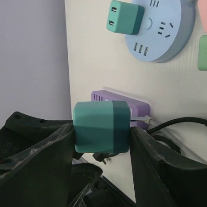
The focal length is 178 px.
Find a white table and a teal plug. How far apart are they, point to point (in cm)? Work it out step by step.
White table: pixel (93, 59), depth ≈ 45.4 cm
Teal plug: pixel (95, 122), depth ≈ 13.5 cm
Gap in the image plane ≈ 13.6 cm
Depth gap = 45.4 − 13.5 = 31.9 cm
Distance = √(gap in the image plane² + depth gap²) = √(13.6² + 31.9²) = 34.7 cm
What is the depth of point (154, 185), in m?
0.07
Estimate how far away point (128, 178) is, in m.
0.40
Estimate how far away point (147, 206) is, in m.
0.08
